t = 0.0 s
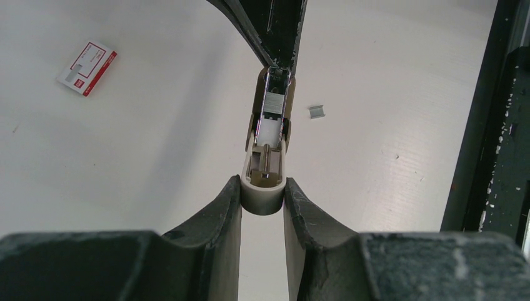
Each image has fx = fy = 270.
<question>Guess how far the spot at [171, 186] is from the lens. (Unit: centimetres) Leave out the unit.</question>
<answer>31.9</answer>
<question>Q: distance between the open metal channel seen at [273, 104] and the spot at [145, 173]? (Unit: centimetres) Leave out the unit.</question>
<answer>21.8</answer>
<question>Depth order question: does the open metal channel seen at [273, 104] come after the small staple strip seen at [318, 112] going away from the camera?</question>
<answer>Nope</answer>
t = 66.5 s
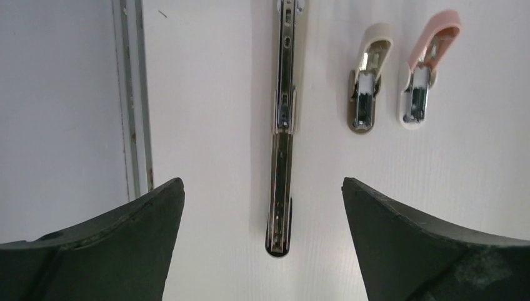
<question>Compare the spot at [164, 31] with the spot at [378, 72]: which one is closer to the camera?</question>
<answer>spot at [378, 72]</answer>
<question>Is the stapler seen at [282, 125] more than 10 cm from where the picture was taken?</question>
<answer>Yep</answer>
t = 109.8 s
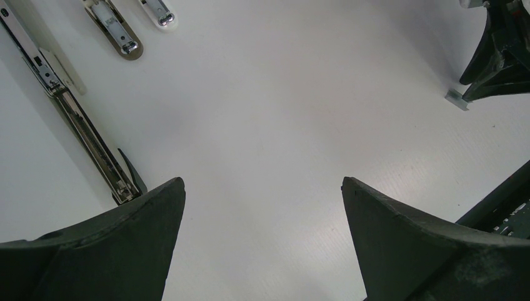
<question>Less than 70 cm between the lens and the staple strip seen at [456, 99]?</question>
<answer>Yep</answer>
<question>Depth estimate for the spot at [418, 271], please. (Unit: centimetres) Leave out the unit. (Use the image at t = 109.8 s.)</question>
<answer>7.6</answer>
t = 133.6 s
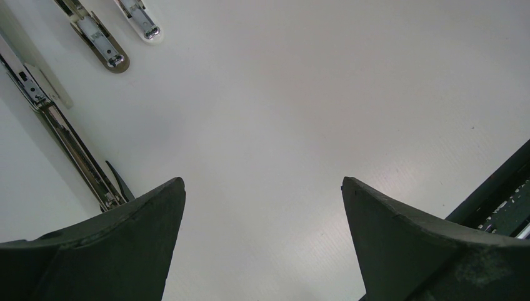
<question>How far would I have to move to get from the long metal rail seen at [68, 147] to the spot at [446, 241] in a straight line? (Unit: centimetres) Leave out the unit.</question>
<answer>32.5</answer>
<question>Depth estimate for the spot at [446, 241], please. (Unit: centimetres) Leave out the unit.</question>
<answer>6.4</answer>
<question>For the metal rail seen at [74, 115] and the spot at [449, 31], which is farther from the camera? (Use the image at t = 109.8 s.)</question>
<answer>spot at [449, 31]</answer>
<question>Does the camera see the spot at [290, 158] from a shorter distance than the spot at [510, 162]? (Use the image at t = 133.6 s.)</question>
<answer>Yep</answer>
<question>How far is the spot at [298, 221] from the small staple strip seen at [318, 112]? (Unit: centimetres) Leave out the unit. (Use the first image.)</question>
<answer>26.2</answer>
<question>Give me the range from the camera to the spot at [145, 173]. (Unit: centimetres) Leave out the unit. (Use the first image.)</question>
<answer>32.2</answer>
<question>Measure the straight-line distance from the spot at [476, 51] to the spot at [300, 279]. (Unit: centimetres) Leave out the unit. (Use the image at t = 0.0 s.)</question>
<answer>41.5</answer>
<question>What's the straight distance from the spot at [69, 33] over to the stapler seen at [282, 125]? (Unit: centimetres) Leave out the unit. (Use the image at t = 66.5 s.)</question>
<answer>27.4</answer>
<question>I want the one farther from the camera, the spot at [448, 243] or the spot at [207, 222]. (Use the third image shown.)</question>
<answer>spot at [207, 222]</answer>
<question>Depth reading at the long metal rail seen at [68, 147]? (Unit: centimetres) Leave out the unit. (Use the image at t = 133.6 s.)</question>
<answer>27.4</answer>
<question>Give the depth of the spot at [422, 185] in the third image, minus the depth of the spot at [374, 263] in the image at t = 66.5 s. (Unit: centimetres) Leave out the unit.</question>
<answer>24.1</answer>
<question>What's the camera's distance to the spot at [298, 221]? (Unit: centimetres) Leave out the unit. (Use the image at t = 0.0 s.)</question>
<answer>8.7</answer>
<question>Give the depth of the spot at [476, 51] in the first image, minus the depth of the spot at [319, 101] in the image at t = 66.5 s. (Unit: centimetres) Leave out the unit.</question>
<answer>5.6</answer>
